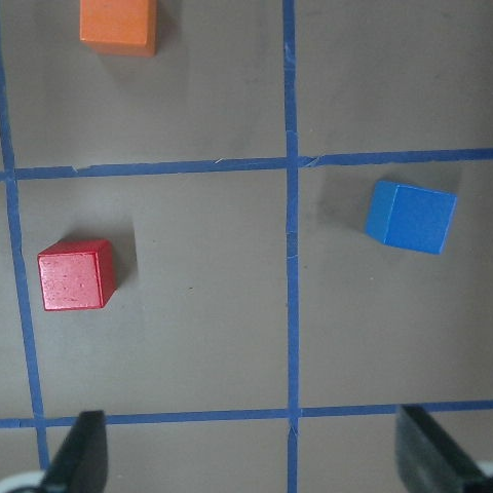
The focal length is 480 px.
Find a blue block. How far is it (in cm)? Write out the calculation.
Position in the image: (410, 218)
Opposite edges: (370, 209), (448, 225)
Size in pixels = sqrt((448 - 370)^2 + (225 - 209)^2) = 80 px
Physical size ≈ 6.3 cm
Depth = focal length * physical size / size in pixels = 480 * 6.3 / 80 = 37.8 cm
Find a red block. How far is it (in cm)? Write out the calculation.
Position in the image: (77, 274)
Opposite edges: (40, 277), (113, 272)
Size in pixels = sqrt((113 - 40)^2 + (277 - 272)^2) = 73 px
Physical size ≈ 6.0 cm
Depth = focal length * physical size / size in pixels = 480 * 6.0 / 73 = 39.5 cm
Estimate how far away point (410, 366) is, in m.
0.452
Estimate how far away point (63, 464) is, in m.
0.115
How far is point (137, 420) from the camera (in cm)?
46.3
